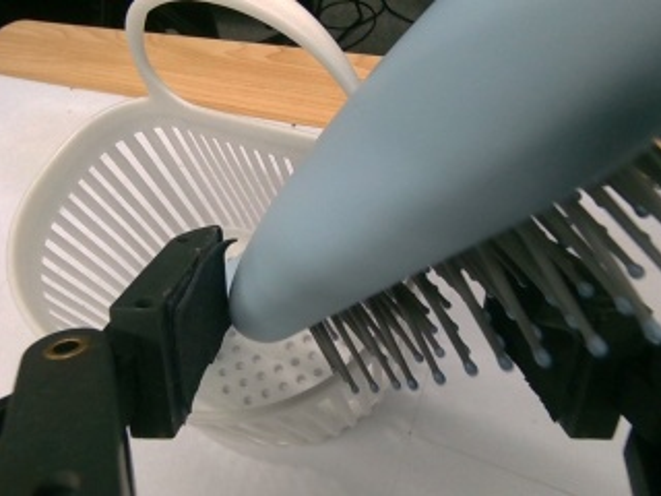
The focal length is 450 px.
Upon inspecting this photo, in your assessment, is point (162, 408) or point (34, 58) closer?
point (162, 408)

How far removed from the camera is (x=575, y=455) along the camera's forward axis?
168 mm

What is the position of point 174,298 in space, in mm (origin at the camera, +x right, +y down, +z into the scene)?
(-26, 8, 74)

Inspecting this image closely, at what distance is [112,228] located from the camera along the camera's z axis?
0.19 m

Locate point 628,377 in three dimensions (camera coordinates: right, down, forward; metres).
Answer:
(0.047, 0.021, 0.072)

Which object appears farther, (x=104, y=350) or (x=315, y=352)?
(x=315, y=352)

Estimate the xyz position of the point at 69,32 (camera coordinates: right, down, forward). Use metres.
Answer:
(-0.258, -0.213, 0.433)

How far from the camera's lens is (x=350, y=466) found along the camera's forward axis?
7.02 inches

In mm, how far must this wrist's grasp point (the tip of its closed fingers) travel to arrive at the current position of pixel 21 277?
103

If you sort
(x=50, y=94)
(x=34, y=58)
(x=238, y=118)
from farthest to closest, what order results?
(x=34, y=58) → (x=50, y=94) → (x=238, y=118)

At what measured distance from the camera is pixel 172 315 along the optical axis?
0.240ft

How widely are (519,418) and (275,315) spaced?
0.475 feet

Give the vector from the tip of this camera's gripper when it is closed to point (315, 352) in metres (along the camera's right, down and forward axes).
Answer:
(-0.014, 0.041, 0.090)

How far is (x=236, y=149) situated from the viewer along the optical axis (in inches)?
6.66

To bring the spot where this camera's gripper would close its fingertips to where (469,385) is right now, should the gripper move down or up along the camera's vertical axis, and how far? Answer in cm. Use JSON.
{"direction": "down", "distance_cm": 5.1}

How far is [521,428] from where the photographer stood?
0.576ft

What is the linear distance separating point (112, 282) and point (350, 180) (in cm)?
16.6

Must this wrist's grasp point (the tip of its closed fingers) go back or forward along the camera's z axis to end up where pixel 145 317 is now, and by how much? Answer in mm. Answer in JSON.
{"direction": "back", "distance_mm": 44}

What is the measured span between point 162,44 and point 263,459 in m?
0.36

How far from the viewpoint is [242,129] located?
0.16 m

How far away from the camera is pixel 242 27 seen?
4.465ft

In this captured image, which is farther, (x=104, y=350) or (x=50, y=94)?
(x=50, y=94)

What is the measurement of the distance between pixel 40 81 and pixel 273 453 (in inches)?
15.47

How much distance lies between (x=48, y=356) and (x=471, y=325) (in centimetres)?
17.2

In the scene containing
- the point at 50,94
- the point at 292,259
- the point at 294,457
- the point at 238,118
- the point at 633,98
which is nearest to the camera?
the point at 633,98

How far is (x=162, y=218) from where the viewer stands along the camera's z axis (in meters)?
0.20

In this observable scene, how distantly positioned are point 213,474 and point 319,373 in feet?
0.20
